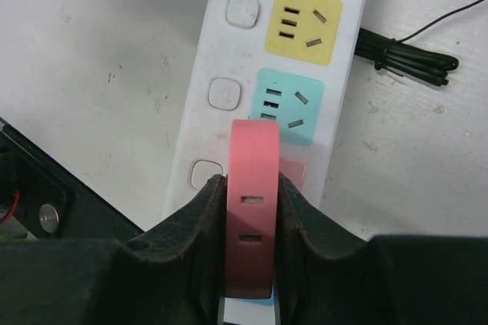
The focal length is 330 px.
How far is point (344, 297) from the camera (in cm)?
4.7
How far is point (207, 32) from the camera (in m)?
0.17
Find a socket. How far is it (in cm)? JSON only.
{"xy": [305, 20], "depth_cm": 16.5}
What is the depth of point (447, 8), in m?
0.19
